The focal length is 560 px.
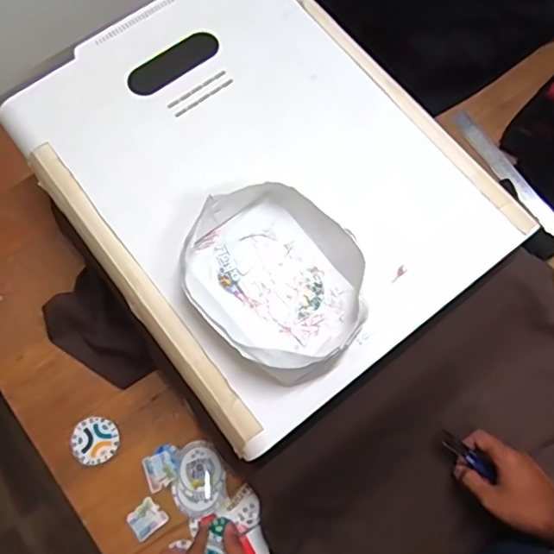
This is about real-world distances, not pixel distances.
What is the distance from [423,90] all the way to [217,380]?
520 millimetres

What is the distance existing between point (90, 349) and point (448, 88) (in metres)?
0.609

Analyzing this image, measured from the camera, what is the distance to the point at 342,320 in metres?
0.575

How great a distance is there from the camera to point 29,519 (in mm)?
1422

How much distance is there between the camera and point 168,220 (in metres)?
0.618

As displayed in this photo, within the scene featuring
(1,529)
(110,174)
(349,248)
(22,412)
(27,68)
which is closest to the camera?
(349,248)

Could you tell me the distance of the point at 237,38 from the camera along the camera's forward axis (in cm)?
68.6

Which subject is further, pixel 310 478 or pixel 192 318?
pixel 310 478

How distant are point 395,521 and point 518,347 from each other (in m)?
0.261

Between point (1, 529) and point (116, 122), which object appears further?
point (1, 529)

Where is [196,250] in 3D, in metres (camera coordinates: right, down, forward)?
(-0.086, -0.028, 0.599)

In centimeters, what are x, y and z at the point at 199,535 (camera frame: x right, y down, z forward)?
(-8.7, 29.1, 63.3)

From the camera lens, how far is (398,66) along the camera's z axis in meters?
0.796

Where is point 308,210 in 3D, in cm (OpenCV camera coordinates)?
(3.2, -6.8, 57.3)

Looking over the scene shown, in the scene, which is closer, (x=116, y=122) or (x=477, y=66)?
(x=116, y=122)

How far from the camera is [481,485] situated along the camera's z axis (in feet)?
2.018

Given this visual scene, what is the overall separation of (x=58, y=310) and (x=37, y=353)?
62 millimetres

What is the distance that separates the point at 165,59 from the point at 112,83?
0.230 ft

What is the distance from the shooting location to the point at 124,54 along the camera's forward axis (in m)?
0.681

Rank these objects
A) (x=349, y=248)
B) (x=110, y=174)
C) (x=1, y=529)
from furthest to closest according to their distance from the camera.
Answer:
(x=1, y=529) > (x=110, y=174) > (x=349, y=248)

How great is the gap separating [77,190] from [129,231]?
0.080m

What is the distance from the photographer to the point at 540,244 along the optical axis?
76.6 cm

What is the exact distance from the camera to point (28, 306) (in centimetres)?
76.0
